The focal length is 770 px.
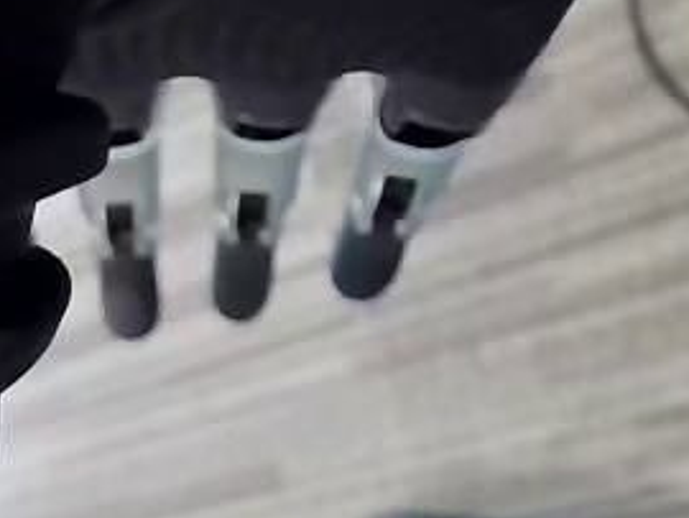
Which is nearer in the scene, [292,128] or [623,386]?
[292,128]

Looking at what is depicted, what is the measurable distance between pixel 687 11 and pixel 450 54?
21.65 inches

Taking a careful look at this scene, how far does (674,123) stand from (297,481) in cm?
33.8

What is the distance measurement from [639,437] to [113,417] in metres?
0.373

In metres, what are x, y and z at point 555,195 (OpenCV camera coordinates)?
(0.137, -0.038, 0.567)

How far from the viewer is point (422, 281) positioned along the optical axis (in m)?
0.566

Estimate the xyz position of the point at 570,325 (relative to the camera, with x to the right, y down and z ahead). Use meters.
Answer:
(0.144, 0.046, 0.535)

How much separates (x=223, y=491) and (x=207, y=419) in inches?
2.23

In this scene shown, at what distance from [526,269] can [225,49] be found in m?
0.485

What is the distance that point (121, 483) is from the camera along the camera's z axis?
56.7 centimetres

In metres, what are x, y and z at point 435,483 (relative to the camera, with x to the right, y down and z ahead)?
(0.062, 0.150, 0.517)

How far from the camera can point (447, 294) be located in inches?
21.98

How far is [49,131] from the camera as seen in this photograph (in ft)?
0.184

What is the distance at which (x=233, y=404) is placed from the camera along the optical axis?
56.7 cm

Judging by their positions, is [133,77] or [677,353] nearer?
[133,77]

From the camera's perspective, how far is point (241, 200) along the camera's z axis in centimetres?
16.0

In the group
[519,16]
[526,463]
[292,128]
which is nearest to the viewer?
[519,16]

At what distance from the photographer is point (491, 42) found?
9.6cm

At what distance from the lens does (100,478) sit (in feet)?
1.881

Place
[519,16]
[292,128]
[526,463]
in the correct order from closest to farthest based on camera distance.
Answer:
[519,16], [292,128], [526,463]

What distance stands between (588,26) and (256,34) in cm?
55.6

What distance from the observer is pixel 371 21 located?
0.289ft
